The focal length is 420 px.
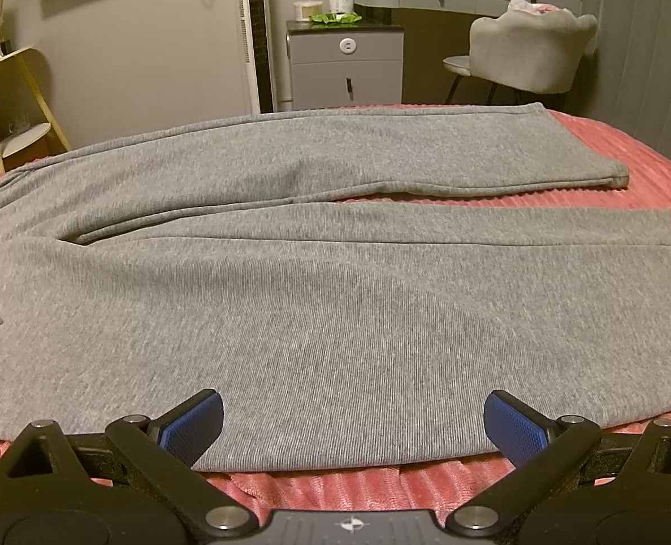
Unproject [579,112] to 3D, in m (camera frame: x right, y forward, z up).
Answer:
(1.034, 1.506, 0.706)

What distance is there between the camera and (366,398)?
260 mm

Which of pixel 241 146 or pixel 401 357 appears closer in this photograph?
pixel 401 357

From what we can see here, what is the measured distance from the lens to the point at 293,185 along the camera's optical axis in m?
0.446

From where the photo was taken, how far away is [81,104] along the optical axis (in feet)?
5.684

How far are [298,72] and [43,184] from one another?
111.5cm

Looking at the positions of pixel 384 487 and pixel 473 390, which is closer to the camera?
pixel 384 487

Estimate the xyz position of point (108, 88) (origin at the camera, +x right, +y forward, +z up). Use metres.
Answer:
(-1.122, 1.726, 0.918)

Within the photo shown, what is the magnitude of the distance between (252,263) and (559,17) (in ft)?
4.458

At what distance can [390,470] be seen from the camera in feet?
0.744

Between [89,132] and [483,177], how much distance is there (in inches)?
82.09

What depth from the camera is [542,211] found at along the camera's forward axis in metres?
0.390

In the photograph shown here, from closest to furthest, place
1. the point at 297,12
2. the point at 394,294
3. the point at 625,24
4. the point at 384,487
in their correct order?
the point at 384,487, the point at 394,294, the point at 625,24, the point at 297,12

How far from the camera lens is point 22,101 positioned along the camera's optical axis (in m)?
1.583

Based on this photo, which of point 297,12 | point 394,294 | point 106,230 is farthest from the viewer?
point 297,12

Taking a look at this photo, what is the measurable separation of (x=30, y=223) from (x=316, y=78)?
4.097 ft

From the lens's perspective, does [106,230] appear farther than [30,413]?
Yes

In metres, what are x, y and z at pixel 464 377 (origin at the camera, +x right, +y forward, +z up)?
(0.086, 0.269, -0.070)

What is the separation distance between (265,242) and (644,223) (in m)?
0.398

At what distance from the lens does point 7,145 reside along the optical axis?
4.802 ft

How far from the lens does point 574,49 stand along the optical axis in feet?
3.799

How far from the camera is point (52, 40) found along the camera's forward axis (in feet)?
4.909

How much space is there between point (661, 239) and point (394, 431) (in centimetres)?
35.3
